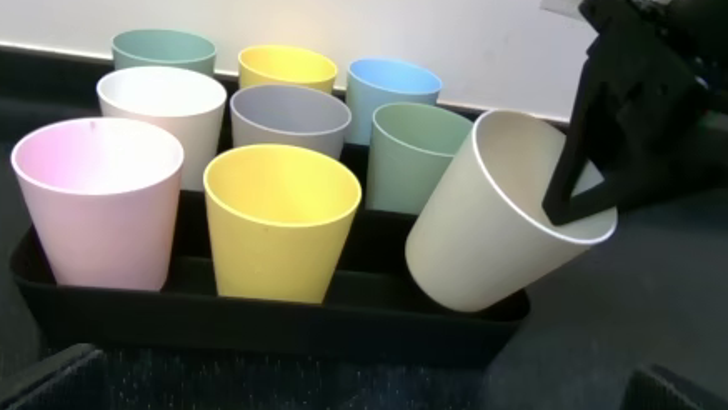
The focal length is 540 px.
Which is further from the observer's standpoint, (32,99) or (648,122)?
(32,99)

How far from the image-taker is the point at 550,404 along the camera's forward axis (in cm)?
29.6

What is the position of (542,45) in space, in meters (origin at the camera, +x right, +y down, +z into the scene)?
(0.164, -0.146, 0.511)

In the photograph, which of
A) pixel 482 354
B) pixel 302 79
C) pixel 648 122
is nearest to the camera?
pixel 648 122

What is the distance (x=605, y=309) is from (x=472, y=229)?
18.7 cm

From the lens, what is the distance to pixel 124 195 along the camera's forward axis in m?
0.23

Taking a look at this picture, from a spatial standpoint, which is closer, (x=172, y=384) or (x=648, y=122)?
(x=648, y=122)

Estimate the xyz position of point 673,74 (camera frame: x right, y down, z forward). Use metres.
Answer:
(0.102, -0.043, 0.184)

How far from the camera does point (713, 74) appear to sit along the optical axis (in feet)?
0.61

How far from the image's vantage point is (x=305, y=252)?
249 mm

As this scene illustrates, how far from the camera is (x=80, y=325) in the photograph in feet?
0.85

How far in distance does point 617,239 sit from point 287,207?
0.32 m

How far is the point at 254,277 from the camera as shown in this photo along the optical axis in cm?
25.7

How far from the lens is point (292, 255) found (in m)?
0.25

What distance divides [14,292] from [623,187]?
30.9 centimetres

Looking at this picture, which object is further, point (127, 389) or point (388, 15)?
point (388, 15)

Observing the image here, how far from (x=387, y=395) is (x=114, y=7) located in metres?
0.39

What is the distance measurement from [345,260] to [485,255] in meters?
0.12

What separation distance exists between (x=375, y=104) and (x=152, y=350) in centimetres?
25.1

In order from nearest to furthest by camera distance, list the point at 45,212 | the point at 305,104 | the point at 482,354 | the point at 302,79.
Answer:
the point at 45,212, the point at 482,354, the point at 305,104, the point at 302,79

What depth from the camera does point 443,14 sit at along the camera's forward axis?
0.49 meters

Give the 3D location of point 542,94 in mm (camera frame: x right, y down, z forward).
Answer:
(169, -105, 528)

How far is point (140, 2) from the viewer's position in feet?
1.49
